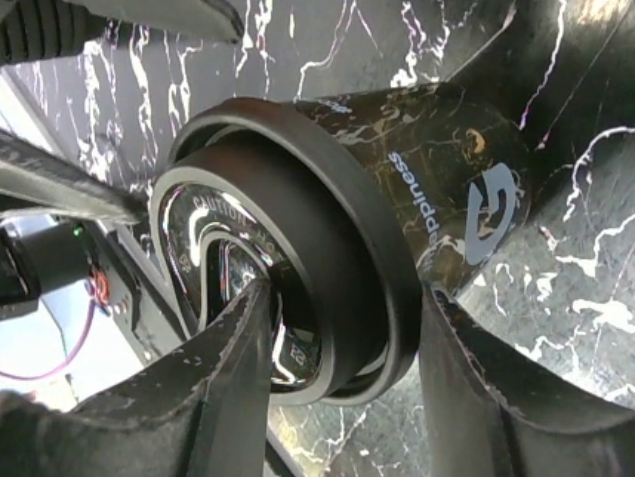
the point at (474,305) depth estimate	9.5 inches.
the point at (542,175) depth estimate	7.7 inches.
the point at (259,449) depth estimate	4.3 inches.
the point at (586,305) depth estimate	7.8 inches.
